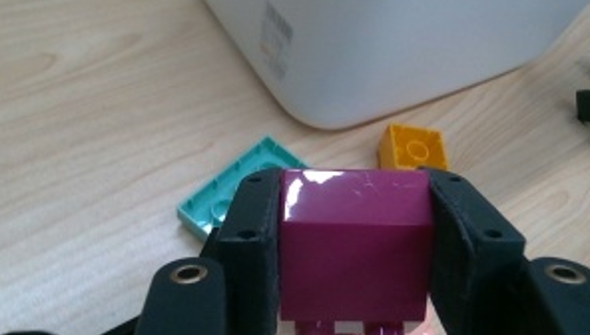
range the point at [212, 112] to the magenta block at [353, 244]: 0.177 m.
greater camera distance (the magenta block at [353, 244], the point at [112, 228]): The point at [112, 228].
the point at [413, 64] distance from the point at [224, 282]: 0.193 m.
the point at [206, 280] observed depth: 0.068 m.
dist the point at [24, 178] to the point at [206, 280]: 0.177 m.
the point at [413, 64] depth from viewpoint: 0.230 m.
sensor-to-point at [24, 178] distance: 0.204 m.
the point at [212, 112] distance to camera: 0.251 m.
